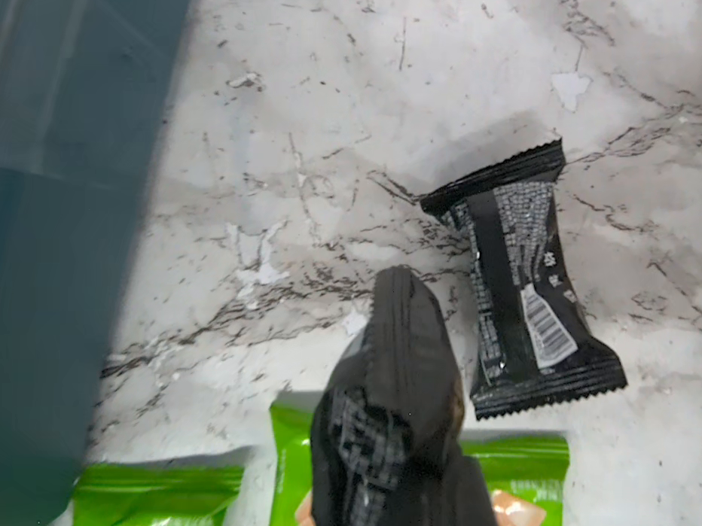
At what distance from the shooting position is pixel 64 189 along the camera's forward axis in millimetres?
145

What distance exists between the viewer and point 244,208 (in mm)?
192

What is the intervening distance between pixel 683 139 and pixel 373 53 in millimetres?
128

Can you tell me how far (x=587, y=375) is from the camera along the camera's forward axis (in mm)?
164

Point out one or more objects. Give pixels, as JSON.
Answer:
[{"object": "black cookie packet", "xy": [392, 375]}]

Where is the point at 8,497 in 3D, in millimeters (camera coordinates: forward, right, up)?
(158, -89, -57)

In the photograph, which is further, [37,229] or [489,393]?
[489,393]

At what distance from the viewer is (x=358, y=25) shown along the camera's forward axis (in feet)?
0.629

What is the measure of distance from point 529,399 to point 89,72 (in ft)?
0.525

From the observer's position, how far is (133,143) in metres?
0.173

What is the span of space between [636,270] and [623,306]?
0.014 meters

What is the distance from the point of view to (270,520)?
0.582 ft

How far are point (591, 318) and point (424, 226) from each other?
0.071 m

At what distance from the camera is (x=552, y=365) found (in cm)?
16.5

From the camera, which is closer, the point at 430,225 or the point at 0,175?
the point at 0,175

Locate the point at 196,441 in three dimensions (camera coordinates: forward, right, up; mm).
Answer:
(191, -51, -56)

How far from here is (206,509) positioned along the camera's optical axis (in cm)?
17.5

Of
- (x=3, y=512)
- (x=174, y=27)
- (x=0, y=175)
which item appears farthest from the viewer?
(x=174, y=27)
